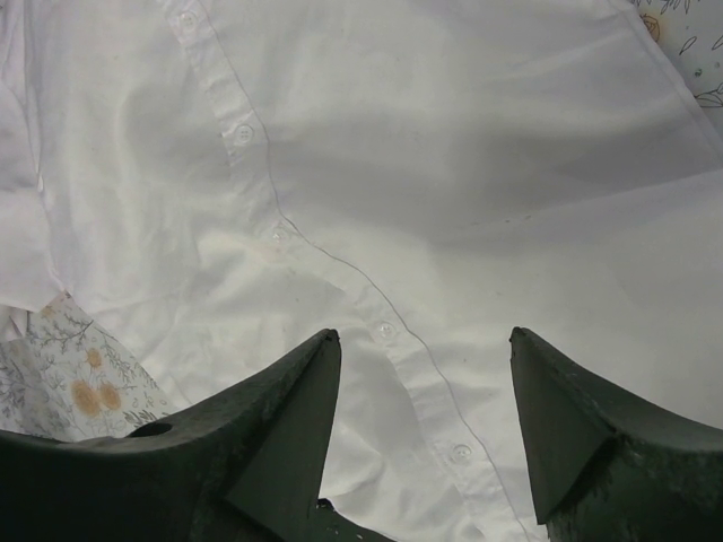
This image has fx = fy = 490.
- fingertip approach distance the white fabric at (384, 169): 14.1 centimetres.
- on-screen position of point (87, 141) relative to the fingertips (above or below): Above.
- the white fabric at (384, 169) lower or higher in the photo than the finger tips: Higher.
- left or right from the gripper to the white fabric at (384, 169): Left.
